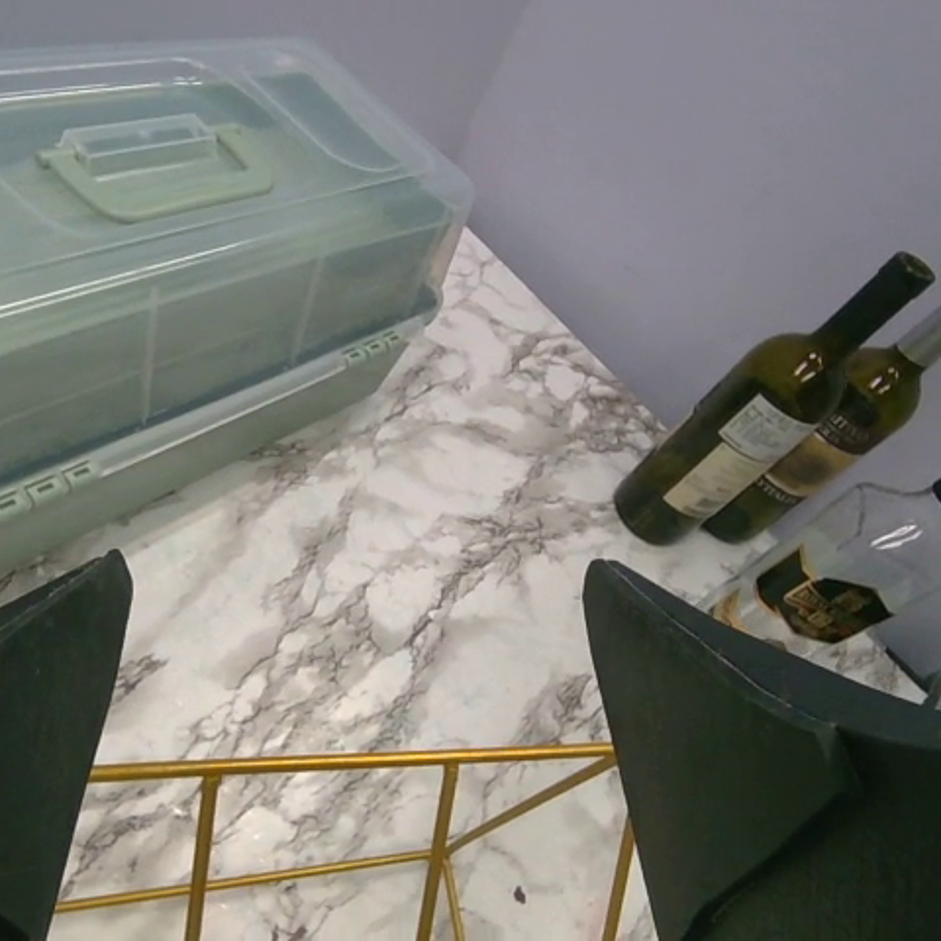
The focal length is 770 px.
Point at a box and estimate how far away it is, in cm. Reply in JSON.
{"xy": [51, 273], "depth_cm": 33.6}
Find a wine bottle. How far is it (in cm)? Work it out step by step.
Position in the image: (869, 557)
Edge pixels: (841, 496), (906, 606)
Size in the image = √((906 − 841)² + (606 − 496)²) = 128 px
Actual size ≈ 7.8 cm
Distance = focal length × actual size / size in the image = 770 × 7.8 / 128 = 46.9 cm
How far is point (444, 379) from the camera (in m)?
0.71
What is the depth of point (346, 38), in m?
0.66
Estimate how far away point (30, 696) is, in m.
0.11
